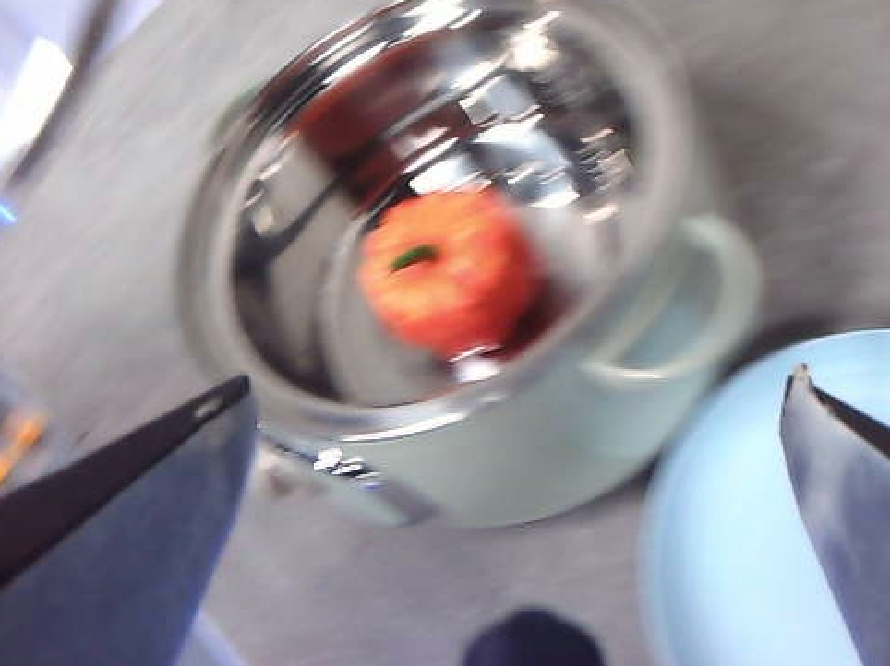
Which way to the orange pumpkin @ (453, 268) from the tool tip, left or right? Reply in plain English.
To bring the tool in line with the orange pumpkin @ (453, 268), nudge it left.
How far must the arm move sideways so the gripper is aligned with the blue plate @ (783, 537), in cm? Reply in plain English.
The lateral shift required before the jaws line up with the blue plate @ (783, 537) is 11.1 cm right.
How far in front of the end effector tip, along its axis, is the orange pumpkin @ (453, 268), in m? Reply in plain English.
The approach depth from the fingertips to the orange pumpkin @ (453, 268) is about 0.217 m.
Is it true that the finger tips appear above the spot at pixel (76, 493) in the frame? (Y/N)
Y.
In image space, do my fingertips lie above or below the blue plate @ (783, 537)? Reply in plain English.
The fingertips appear above the blue plate @ (783, 537) in the picture.
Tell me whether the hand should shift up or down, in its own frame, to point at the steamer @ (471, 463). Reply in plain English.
In gripper coordinates, pointing straight at the steamer @ (471, 463) requires the gripper to move down.
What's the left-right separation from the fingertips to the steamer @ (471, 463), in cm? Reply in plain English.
The arm's lateral step to align the jaws with the steamer @ (471, 463) is 1.8 cm left.
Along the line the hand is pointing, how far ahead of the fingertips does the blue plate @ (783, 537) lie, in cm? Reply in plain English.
The remaining forward travel before the fingers are even with the blue plate @ (783, 537) is 16.6 cm.
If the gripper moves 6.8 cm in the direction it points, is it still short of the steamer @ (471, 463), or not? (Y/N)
Y
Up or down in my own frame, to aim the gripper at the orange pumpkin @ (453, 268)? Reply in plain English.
For pointing at the orange pumpkin @ (453, 268), the required vertical shift in gripper coordinates is down.
